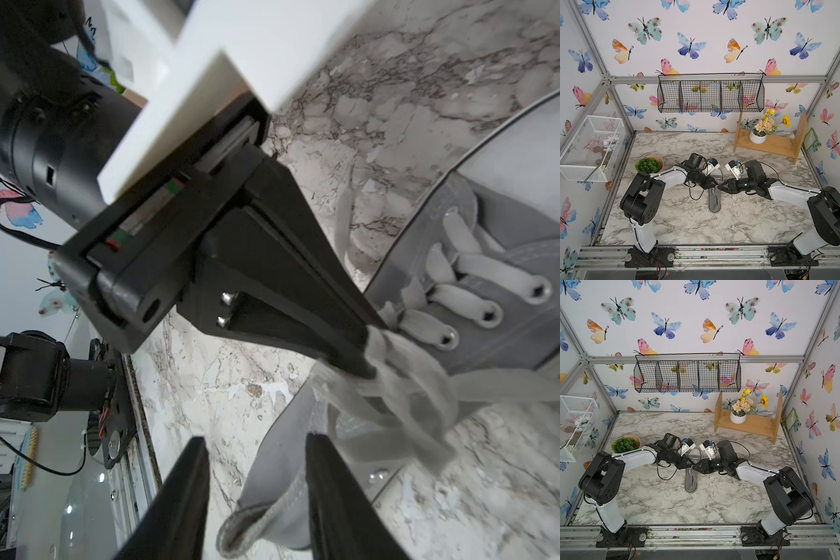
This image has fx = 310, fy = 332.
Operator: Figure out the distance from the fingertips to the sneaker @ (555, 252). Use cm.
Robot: 12.0 cm
